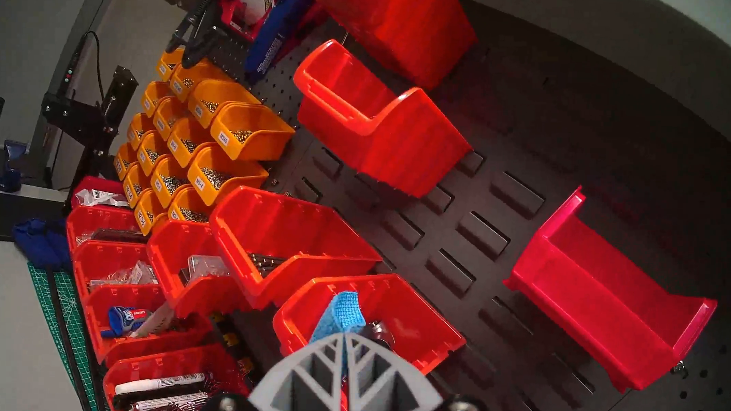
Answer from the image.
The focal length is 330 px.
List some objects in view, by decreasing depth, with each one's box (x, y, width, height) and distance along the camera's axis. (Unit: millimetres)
1. yellow plastic bin: [127, 113, 28, 39], 659 mm
2. yellow plastic bin: [141, 82, 30, 36], 643 mm
3. yellow plastic bin: [123, 162, 28, 46], 643 mm
4. yellow plastic bin: [137, 131, 32, 47], 624 mm
5. yellow plastic bin: [150, 156, 39, 53], 572 mm
6. yellow plastic bin: [169, 59, 62, 44], 564 mm
7. yellow plastic bin: [188, 80, 71, 49], 530 mm
8. yellow plastic bin: [168, 185, 45, 37], 523 mm
9. yellow plastic bin: [188, 146, 80, 60], 504 mm
10. yellow plastic bin: [210, 102, 85, 59], 496 mm
11. red plastic bin: [210, 186, 171, 123], 422 mm
12. red plastic bin: [147, 220, 104, 98], 398 mm
13. red plastic bin: [273, 274, 192, 101], 346 mm
14. red plastic bin: [294, 40, 177, 157], 257 mm
15. red plastic bin: [505, 187, 212, 205], 149 mm

